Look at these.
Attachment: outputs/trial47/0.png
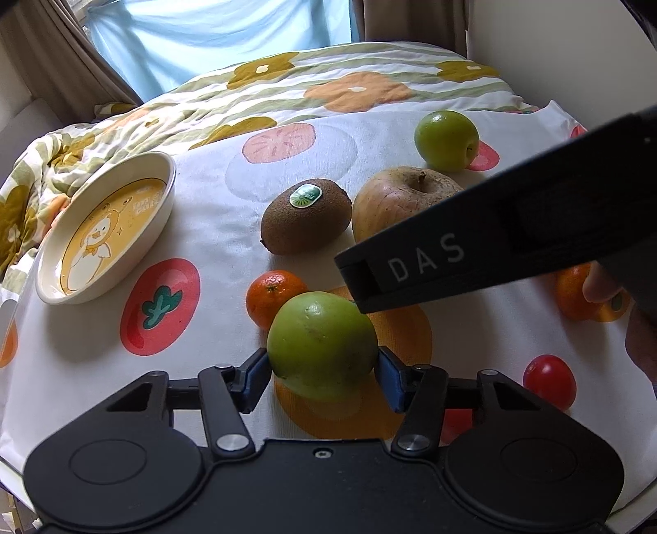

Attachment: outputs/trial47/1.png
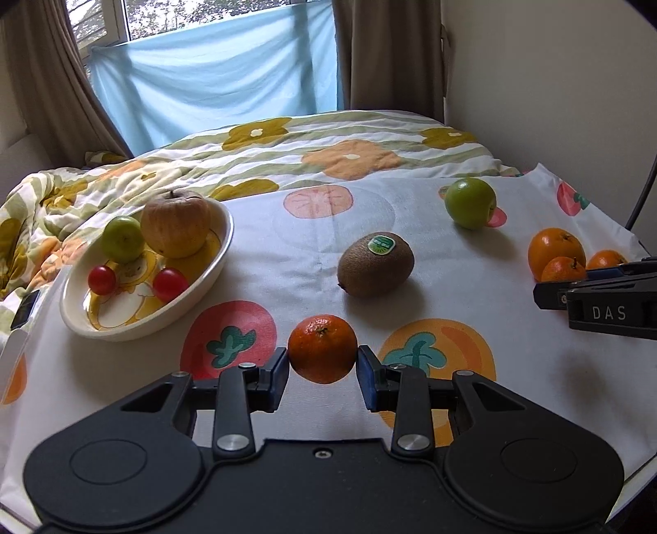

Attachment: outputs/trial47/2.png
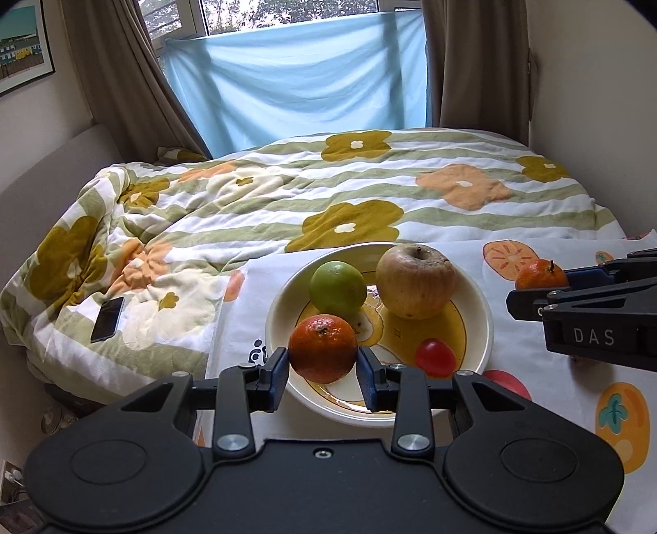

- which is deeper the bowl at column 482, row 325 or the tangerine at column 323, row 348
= bowl
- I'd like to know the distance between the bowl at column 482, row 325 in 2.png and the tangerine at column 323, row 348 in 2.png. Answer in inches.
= 6.7
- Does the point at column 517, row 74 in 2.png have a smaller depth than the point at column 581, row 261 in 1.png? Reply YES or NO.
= NO
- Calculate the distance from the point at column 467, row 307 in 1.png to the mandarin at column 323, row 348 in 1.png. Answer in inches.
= 5.7
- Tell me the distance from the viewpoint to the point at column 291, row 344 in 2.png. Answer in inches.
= 5.7
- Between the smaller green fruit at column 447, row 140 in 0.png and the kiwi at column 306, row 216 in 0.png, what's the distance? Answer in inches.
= 5.1
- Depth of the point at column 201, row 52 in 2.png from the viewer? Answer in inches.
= 43.1
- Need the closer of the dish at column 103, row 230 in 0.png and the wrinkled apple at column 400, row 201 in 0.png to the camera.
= wrinkled apple
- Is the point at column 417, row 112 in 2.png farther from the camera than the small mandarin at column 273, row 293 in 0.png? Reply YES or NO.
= YES
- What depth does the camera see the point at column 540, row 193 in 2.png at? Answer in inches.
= 28.8
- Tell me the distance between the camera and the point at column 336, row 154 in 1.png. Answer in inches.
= 34.1
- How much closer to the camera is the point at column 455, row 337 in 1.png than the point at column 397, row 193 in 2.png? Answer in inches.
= 23.2
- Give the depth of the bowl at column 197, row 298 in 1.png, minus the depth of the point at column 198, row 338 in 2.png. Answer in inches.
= -12.2
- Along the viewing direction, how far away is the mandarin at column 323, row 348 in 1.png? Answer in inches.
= 5.4
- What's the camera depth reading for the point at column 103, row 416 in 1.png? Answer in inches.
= 2.4
